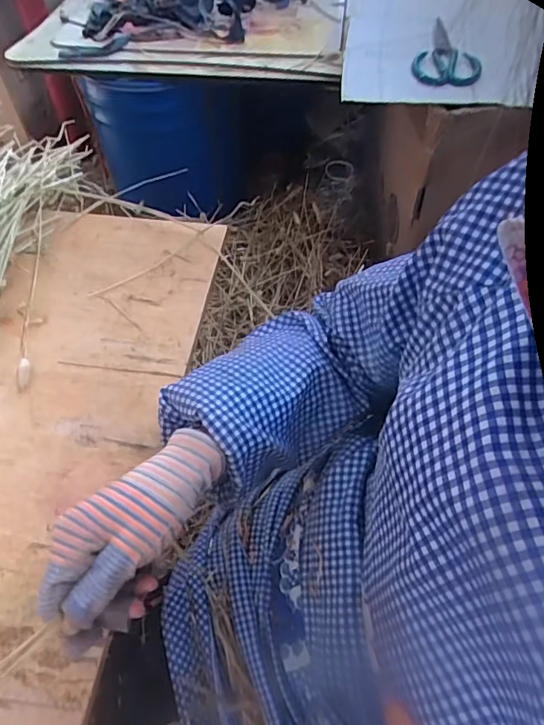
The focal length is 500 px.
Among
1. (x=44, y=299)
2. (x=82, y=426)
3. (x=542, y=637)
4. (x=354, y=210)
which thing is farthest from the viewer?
(x=354, y=210)

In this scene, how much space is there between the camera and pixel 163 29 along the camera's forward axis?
1028 mm

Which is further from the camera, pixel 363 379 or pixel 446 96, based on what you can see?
pixel 446 96

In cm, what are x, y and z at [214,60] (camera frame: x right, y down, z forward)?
(-11.3, -59.1, 98.7)

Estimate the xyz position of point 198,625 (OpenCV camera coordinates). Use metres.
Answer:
(-0.071, 0.253, 0.485)

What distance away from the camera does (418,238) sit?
0.932m

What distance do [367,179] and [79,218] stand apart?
801 millimetres

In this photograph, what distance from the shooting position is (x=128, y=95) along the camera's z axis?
0.997 m

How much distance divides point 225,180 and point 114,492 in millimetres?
1211

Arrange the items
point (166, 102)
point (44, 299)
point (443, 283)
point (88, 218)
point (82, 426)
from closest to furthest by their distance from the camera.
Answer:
point (443, 283)
point (82, 426)
point (44, 299)
point (88, 218)
point (166, 102)

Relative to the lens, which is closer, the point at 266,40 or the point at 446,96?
the point at 446,96

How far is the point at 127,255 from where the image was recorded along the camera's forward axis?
615mm

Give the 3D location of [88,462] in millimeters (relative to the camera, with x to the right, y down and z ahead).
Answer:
(-168, 91, 462)

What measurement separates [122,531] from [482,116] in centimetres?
78.4

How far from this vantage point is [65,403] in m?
0.493

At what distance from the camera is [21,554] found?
41.5 centimetres

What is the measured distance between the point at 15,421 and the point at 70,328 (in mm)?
118

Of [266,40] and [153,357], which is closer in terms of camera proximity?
[153,357]

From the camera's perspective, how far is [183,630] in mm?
482

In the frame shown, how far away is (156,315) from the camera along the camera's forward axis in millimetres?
559

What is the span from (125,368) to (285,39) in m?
0.853

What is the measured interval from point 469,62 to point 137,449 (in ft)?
2.555

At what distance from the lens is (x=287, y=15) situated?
1090 mm
